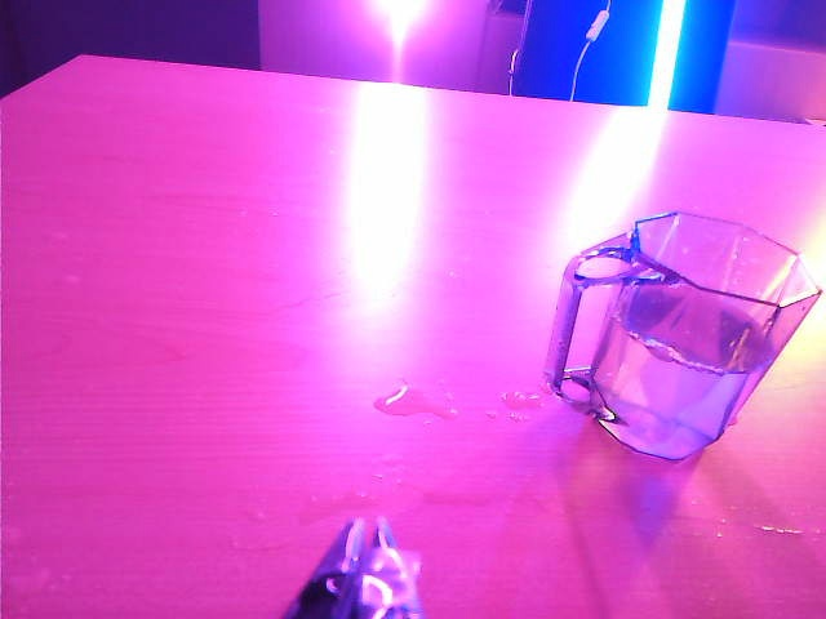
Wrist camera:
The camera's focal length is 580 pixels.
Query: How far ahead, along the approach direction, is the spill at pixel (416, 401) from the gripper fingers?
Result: Around 18.3 cm forward.
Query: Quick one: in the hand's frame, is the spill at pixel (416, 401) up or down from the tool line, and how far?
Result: Go 11.3 cm down.
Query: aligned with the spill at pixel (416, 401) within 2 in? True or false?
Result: False.
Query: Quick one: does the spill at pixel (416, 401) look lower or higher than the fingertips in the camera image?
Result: In the camera image, the spill at pixel (416, 401) appears higher than the fingertips.
